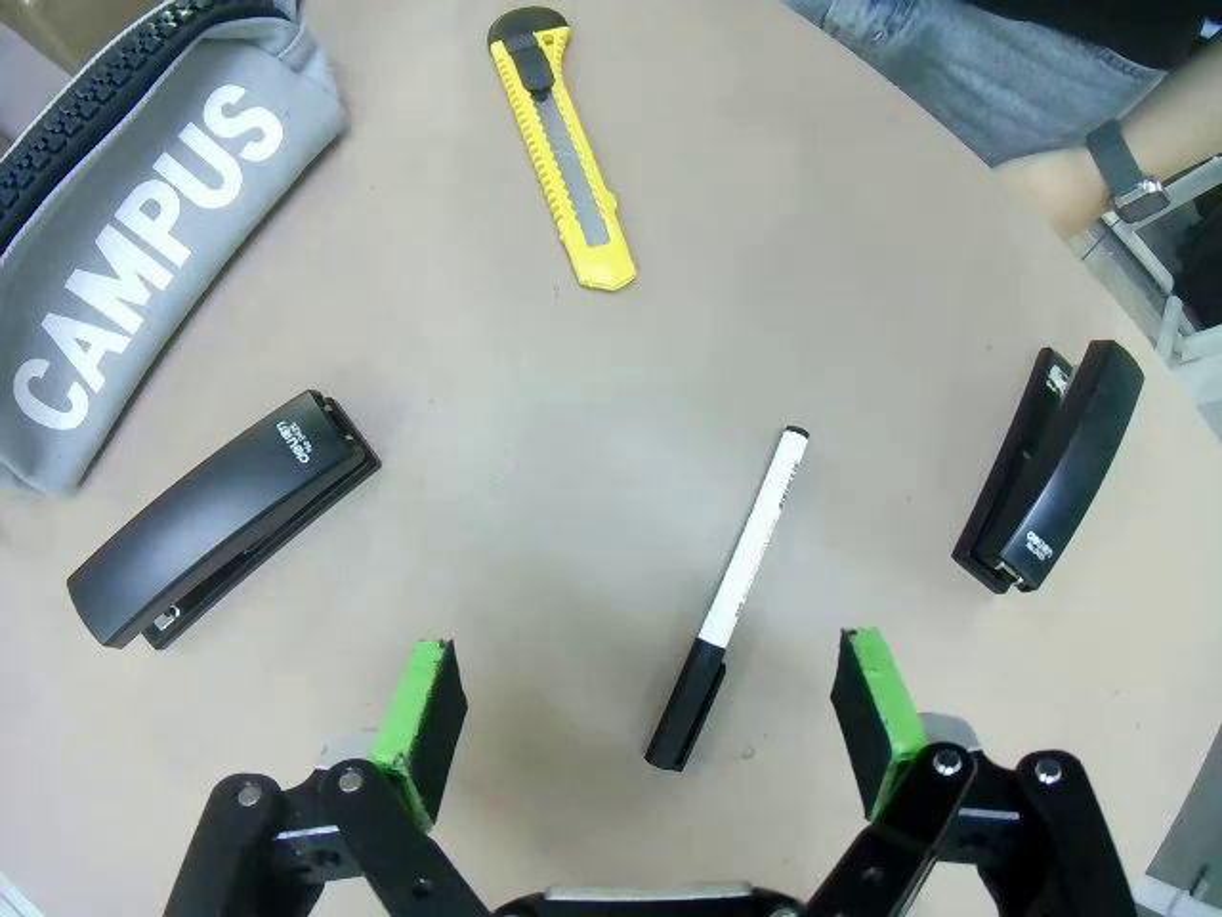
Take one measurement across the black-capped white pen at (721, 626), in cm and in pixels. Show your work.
Physical size ≈ 14.1 cm
Edges: (661, 769), (805, 430)
Apparent size = √((805 − 661)² + (769 − 430)²) = 368 px
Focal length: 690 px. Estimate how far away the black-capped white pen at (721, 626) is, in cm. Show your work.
Distance from the camera = focal length × physical size / apparent size = 690 × 14.1 / 368 = 26.4 cm
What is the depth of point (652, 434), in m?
0.259
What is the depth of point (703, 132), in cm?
27.7
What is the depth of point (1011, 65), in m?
0.298
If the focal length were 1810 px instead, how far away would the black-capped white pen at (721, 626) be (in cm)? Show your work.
Distance from the camera = focal length × physical size / apparent size = 1810 × 14.1 / 368 = 69.4 cm
